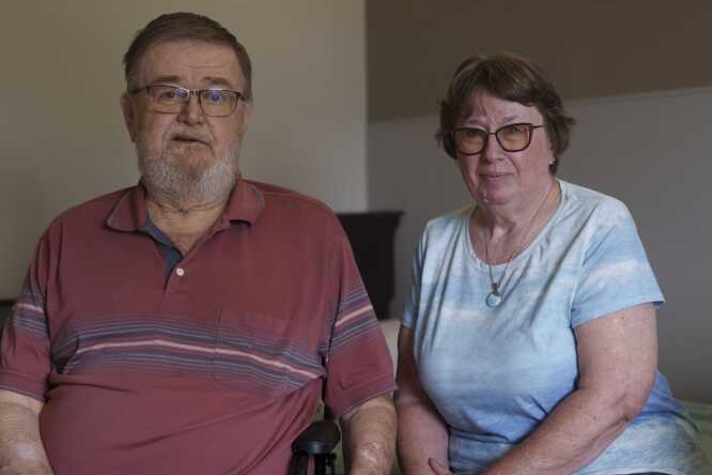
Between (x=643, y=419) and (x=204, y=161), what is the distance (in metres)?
0.87

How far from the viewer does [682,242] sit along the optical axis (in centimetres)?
305

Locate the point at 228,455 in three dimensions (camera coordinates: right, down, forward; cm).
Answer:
(-21, 35, 174)

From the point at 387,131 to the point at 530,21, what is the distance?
697mm

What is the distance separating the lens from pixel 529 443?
5.62ft

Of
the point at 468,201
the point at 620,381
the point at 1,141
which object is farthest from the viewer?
the point at 468,201

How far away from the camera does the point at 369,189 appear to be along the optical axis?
12.9ft

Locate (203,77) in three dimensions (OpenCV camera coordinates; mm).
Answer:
(-271, -284, 1942)

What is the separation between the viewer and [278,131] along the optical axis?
3641 mm

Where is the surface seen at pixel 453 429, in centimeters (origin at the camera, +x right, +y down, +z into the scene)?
(17, 34, 191)

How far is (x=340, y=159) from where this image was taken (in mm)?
3855

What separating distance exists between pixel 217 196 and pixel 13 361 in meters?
0.46

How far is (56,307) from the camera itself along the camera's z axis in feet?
6.17

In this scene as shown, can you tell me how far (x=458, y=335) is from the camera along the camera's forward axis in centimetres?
184

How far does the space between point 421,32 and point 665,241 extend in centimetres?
114

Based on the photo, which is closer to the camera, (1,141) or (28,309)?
(28,309)

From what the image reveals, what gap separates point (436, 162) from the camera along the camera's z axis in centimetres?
368

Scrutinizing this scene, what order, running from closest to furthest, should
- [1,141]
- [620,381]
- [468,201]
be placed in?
[620,381] → [1,141] → [468,201]

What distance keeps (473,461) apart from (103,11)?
1898 mm

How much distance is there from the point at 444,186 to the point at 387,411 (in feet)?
6.16

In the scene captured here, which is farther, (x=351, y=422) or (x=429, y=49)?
(x=429, y=49)

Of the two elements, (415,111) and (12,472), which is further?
(415,111)

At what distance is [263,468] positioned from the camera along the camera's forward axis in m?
1.76
